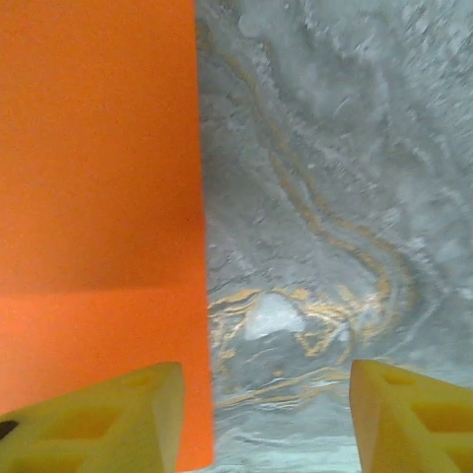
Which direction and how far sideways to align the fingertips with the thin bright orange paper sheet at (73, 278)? For the thin bright orange paper sheet at (73, 278): 58 mm to the left.
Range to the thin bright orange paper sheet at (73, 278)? I'd estimate 116 mm.
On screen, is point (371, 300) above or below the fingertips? Point (371, 300) appears above the fingertips in the frame.
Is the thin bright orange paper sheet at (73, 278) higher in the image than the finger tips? Yes.
